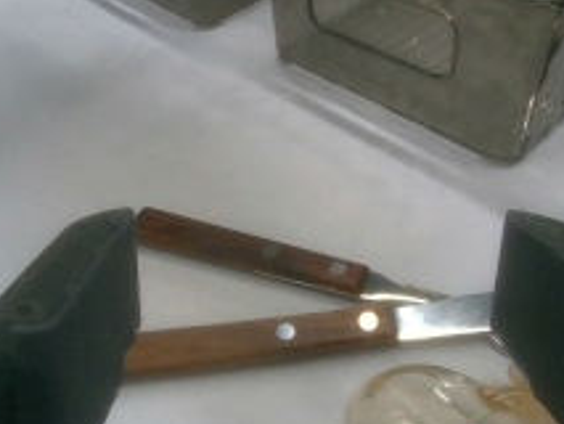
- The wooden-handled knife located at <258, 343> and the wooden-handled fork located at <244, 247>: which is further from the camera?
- the wooden-handled fork
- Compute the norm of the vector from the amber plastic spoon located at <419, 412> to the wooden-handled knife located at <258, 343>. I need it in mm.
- about 55 millimeters
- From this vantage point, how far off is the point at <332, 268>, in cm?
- about 21.1 centimeters
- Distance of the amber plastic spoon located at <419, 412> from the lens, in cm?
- about 17.9 centimeters
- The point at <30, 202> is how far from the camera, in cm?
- about 26.2 centimeters
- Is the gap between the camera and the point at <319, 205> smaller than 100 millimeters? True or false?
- false
